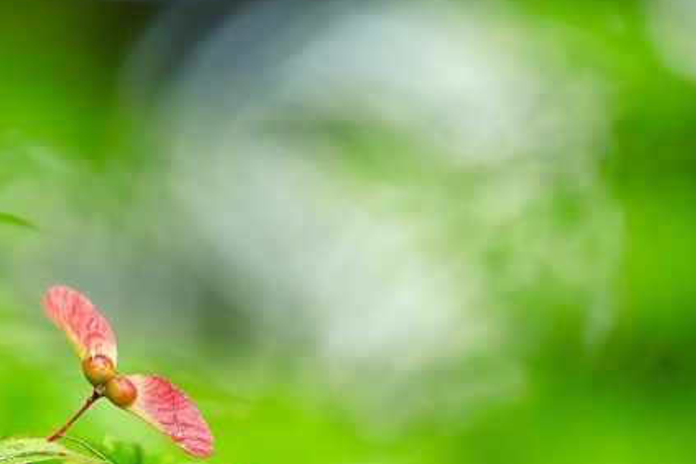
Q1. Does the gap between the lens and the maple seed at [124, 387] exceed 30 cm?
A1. no

